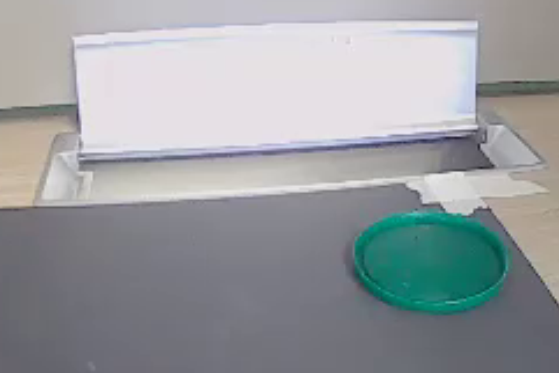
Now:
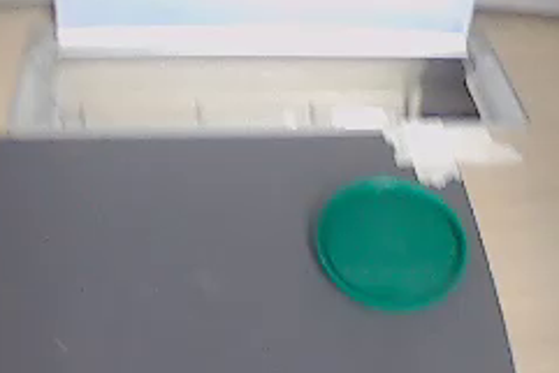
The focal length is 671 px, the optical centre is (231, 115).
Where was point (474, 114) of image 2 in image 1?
[491, 167]
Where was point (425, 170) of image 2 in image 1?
[452, 205]
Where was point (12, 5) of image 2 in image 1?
[38, 114]
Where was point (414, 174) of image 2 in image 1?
[441, 208]
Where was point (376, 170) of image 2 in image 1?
[404, 209]
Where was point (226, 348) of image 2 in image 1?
[270, 358]
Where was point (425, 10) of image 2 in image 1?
[430, 85]
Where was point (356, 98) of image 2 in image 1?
[378, 175]
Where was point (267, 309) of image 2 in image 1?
[311, 322]
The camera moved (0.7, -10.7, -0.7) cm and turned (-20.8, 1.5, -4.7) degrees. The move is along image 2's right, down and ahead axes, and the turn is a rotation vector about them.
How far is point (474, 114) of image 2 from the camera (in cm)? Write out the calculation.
In image 1: (491, 167)
Lens distortion: too large to triangulate
Depth ≈ 44.2 cm
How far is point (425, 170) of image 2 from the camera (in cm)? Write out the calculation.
In image 1: (452, 205)
Lens distortion: too large to triangulate
Depth ≈ 38.6 cm
